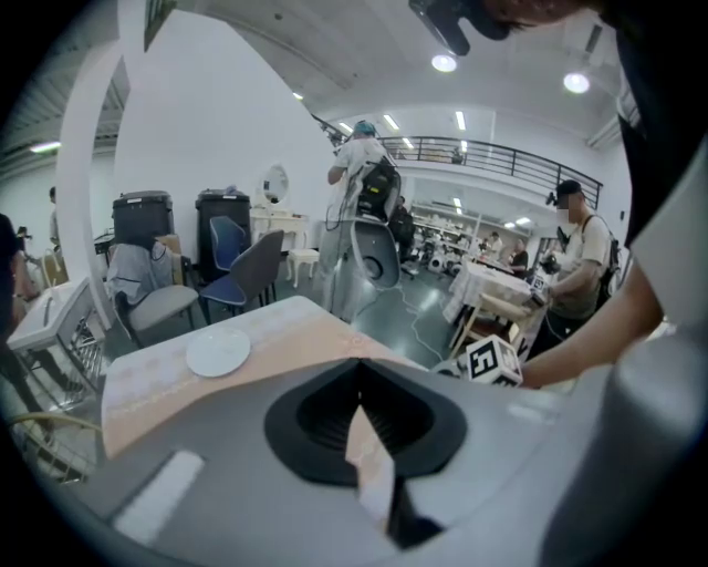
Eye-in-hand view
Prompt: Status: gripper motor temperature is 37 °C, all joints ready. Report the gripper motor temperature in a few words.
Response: 37 °C

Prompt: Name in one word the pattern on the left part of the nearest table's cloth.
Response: Checkered

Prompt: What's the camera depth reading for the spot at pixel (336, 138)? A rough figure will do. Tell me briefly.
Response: Looks like 5.1 metres.

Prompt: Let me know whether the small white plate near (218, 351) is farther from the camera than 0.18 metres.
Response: yes

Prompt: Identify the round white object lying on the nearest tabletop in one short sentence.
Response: It is a white plate.

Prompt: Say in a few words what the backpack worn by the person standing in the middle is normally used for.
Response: Carrying belongings

